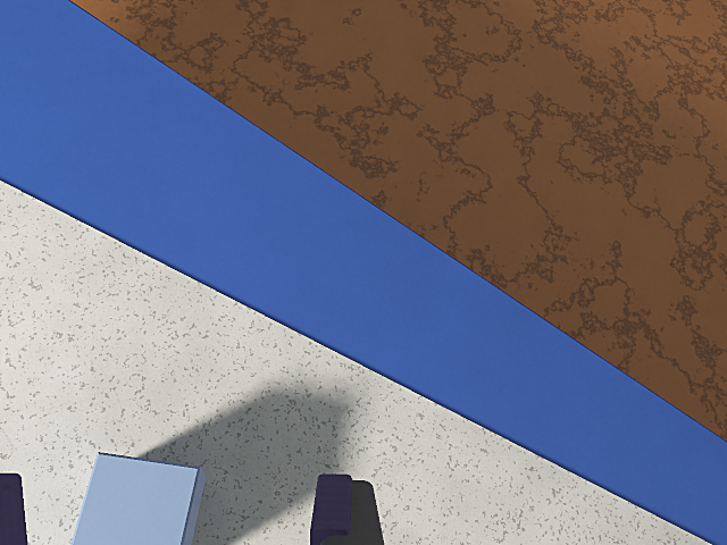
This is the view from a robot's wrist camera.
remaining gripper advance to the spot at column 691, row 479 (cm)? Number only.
17.5
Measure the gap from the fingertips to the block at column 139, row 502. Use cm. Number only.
10.5
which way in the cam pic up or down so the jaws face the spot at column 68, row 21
up
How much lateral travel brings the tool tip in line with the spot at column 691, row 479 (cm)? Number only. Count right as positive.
20.1
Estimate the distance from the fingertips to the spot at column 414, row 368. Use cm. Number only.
19.2
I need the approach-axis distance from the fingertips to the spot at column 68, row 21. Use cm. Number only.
24.8
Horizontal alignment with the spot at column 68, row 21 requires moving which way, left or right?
left
